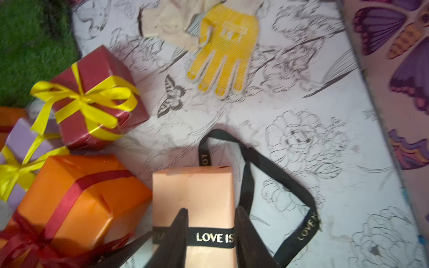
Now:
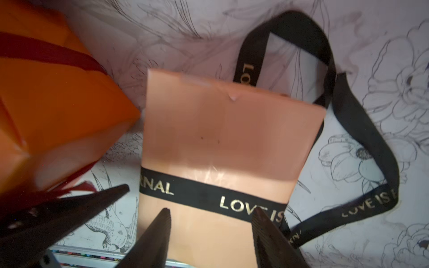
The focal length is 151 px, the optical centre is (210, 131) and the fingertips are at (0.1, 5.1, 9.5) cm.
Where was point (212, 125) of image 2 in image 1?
[184, 192]
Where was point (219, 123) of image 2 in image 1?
[186, 190]
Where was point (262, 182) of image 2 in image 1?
[215, 217]
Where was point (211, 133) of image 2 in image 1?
[184, 196]
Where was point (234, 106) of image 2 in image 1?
[191, 180]
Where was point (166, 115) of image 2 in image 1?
[162, 192]
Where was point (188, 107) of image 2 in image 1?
[172, 185]
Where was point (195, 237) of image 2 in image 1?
out of view
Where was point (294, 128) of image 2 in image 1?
[221, 182]
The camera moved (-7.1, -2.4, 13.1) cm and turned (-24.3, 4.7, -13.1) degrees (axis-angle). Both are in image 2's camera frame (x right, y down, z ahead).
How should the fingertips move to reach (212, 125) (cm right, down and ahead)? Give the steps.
In image 1: (184, 192)
Lens distortion: small
Corrected for the turn = (184, 192) rotated by (24.3, -4.7, 13.1) degrees = (168, 118)
Disparity in x = 168 - 212 = -44 px
Pixels from centre = 168 - 210 = -42 px
Depth = (focal length * move right - pixels from centre * move ahead) / disparity = (151 * (-7.1) - (-42) * 13.1) / (-44) = (-1072.1 - (-550.2)) / (-44) = -521.9 / (-44) = 11.9 cm
Right of the camera = (x - centre x) * depth / focal length = (212 - 210) * 11.9 / 151 = 0.2 cm
Down from the camera = (y - centre y) * depth / focal length = (125 - 131) * 11.9 / 151 = -0.5 cm
Offset = (right, down, depth) - fingertips = (0.2, -0.5, 11.9) - (0.1, 5.1, 9.5) = (0.1, -5.6, 2.4) cm
Would the fingertips close on that exact spot? no
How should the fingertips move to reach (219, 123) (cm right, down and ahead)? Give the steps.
In image 1: (186, 190)
Lens distortion: small
Corrected for the turn = (186, 190) rotated by (24.3, -4.7, 13.1) degrees = (170, 116)
Disparity in x = 170 - 219 = -49 px
Pixels from centre = 170 - 210 = -40 px
Depth = (focal length * move right - pixels from centre * move ahead) / disparity = (151 * (-7.1) - (-40) * 13.1) / (-49) = (-1072.1 - (-524)) / (-49) = -548.1 / (-49) = 11.2 cm
Right of the camera = (x - centre x) * depth / focal length = (219 - 210) * 11.2 / 151 = 0.7 cm
Down from the camera = (y - centre y) * depth / focal length = (123 - 131) * 11.2 / 151 = -0.6 cm
Offset = (right, down, depth) - fingertips = (0.7, -0.6, 11.2) - (0.1, 5.1, 9.5) = (0.6, -5.7, 1.7) cm
Would the fingertips close on that exact spot? no
